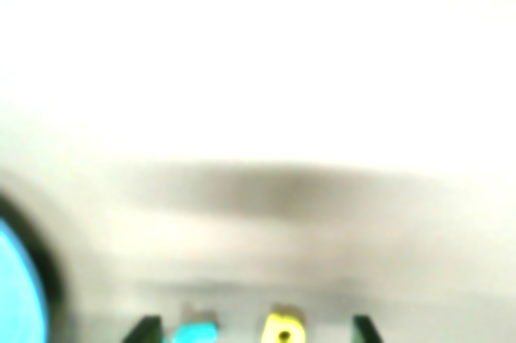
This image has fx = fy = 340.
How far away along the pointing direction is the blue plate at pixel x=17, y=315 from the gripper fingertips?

4.9 centimetres

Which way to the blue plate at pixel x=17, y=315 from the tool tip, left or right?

left

